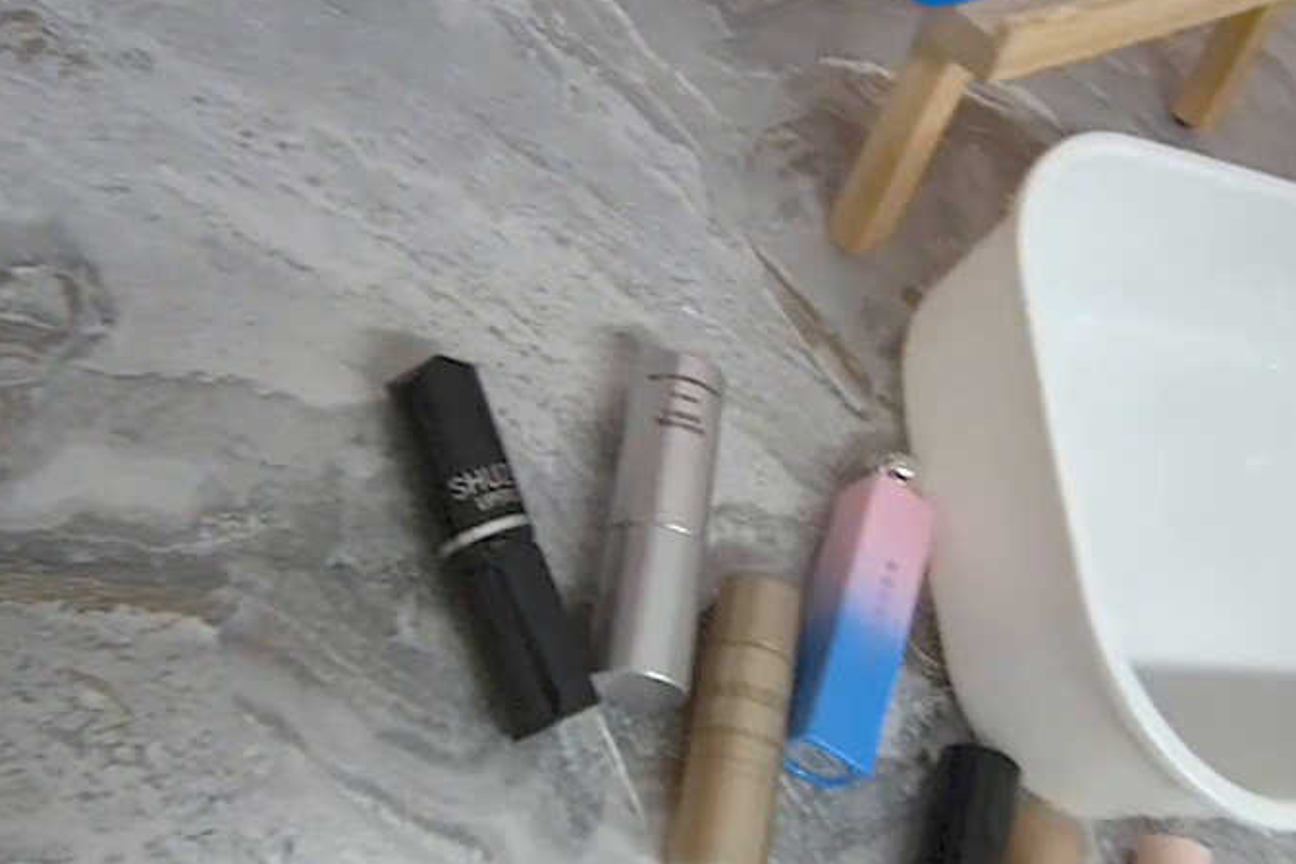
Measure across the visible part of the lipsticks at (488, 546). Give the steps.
True span ~ 7.4 cm
Endpoints: (417, 367), (559, 724)
Span in the image = sqrt((559 - 417)**2 + (724 - 367)**2) = 384 px
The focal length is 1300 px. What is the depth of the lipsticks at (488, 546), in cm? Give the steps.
Depth = focal length * true span / span in the image = 1300 * 7.4 / 384 = 25.1 cm
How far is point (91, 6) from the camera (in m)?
0.28
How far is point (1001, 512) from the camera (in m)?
0.30
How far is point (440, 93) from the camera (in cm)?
31.9
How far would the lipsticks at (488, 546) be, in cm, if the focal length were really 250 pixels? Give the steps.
Depth = focal length * true span / span in the image = 250 * 7.4 / 384 = 4.8 cm
